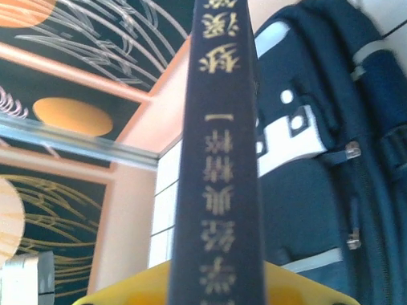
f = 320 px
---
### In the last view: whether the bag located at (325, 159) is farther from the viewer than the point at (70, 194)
no

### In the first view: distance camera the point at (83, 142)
The camera is 32.3 inches from the point at (83, 142).

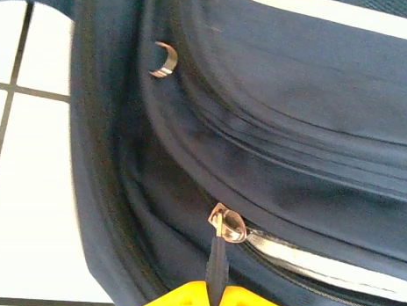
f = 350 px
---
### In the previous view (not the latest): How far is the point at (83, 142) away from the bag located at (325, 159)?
Around 26.9 inches, point to point.

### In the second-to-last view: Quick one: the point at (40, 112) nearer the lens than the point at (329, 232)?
no

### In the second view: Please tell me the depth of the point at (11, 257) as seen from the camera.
It's about 6.2 inches away.

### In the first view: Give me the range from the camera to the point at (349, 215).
Maybe 9.8 inches.

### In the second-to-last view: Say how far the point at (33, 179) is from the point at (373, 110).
Close to 29.2 inches.

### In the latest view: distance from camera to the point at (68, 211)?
Maybe 6.7 inches.

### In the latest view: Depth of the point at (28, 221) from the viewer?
The depth is 6.4 inches.

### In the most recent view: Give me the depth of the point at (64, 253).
6.5 inches from the camera.

